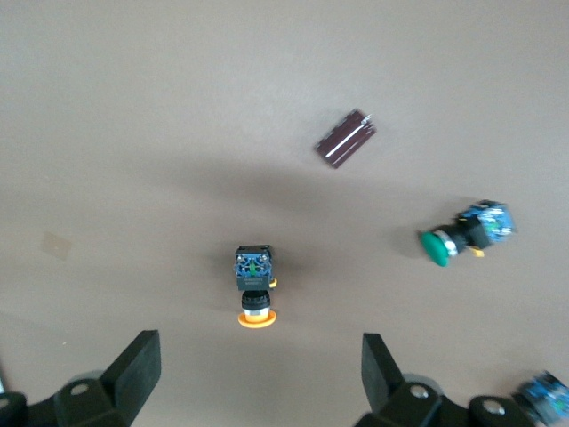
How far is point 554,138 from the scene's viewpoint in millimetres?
334

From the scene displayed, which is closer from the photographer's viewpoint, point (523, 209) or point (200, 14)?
point (200, 14)

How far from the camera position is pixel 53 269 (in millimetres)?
368

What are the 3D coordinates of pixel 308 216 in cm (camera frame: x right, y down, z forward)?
(2.2, 0.2, 35.3)

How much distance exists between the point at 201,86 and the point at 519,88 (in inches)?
11.94

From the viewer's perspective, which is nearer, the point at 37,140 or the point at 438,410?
the point at 438,410

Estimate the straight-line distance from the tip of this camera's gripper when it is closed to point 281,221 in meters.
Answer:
0.20

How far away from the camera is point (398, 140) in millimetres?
336

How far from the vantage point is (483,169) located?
1.117ft

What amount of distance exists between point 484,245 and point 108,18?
413 millimetres

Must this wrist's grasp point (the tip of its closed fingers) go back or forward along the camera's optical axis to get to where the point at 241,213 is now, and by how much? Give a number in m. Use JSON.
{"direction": "forward", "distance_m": 0.190}

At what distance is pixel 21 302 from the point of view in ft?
1.24

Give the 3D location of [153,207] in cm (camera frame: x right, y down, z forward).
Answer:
(-13.7, -0.7, 35.3)

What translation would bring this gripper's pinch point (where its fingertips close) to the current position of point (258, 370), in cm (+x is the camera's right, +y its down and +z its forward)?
(-2.2, 11.8, 22.8)

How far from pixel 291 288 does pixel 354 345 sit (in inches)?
3.86

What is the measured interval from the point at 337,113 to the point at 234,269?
0.18 m

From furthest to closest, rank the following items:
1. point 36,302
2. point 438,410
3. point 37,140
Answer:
point 36,302
point 37,140
point 438,410

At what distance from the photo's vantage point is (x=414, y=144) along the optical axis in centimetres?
33.6

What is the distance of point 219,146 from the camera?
0.34 meters

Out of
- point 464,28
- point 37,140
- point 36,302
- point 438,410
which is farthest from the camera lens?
point 36,302

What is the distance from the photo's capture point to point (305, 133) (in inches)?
13.21

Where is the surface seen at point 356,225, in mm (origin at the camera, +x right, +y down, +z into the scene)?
(71, 11, 355)

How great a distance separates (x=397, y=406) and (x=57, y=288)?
395mm

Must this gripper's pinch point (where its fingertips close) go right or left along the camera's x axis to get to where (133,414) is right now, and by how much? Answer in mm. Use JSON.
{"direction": "left", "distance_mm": 45}

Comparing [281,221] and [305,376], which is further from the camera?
[305,376]

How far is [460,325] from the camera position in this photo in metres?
0.38

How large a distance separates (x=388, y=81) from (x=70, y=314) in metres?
0.41
